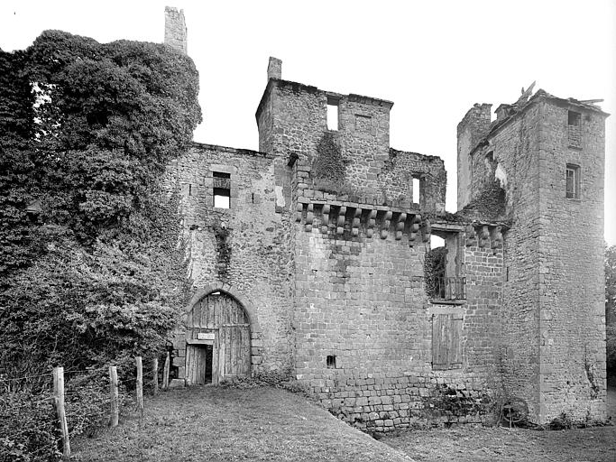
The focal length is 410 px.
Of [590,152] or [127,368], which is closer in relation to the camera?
[127,368]

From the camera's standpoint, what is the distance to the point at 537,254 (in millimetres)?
13539

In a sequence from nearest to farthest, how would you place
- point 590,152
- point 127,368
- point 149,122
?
point 127,368 → point 149,122 → point 590,152

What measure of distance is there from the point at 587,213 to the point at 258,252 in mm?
11505

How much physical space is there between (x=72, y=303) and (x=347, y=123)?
10826mm

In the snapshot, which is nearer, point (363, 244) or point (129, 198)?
point (129, 198)

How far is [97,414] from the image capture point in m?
7.35

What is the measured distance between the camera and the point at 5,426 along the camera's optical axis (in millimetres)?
5954

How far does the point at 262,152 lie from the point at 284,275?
4.28m

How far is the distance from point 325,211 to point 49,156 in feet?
26.7

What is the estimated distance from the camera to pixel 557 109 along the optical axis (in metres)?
14.0

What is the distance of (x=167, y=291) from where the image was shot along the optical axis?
11.3m

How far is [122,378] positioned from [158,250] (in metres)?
3.81

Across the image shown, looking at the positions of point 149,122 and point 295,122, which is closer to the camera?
point 149,122

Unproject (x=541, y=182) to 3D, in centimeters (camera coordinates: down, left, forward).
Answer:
(-162, -786, 1366)

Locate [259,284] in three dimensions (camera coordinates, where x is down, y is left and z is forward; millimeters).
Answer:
(1758, 1597, 13314)

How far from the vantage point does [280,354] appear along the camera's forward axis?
13.1 m

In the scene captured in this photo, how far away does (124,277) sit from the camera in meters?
9.94

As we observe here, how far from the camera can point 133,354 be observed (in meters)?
9.81

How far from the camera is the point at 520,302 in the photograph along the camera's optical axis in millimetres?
14032

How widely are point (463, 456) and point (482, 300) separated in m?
5.94

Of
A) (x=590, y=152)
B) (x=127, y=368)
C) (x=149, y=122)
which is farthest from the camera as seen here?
(x=590, y=152)

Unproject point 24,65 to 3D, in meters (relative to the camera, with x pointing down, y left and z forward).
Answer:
(-4.66, 7.98, 11.46)
